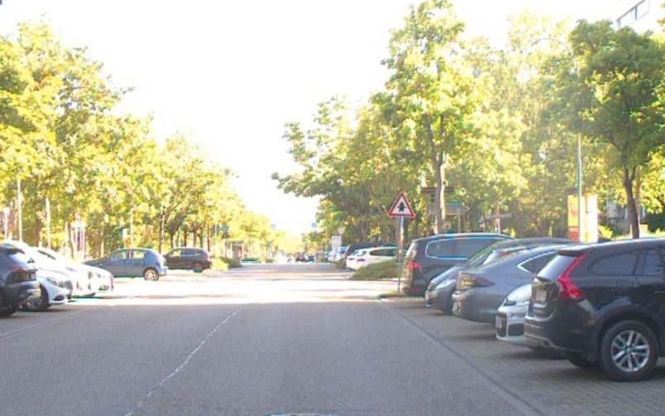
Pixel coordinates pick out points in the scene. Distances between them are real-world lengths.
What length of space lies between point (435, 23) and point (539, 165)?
77.1 feet

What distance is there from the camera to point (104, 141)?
206 ft

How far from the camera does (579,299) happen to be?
14967 mm

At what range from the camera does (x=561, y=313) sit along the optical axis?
15.0 m

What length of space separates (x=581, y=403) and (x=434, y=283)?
17.4 m

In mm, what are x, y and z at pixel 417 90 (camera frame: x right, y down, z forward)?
(2657, -3484, 41762)

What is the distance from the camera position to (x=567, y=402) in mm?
13173

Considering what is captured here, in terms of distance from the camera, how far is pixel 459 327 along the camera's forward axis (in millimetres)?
25061

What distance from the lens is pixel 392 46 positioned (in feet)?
138

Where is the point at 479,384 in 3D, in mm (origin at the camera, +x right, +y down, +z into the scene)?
(1668, 1910, 15220)

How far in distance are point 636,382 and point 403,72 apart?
94.0 feet

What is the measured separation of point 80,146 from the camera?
61.7 meters

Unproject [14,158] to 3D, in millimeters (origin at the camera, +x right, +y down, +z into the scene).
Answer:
(-10300, -1506, 43328)

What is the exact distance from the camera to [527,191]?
226ft

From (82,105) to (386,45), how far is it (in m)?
21.8

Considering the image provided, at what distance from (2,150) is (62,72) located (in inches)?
450

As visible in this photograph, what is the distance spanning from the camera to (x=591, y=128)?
3630 cm
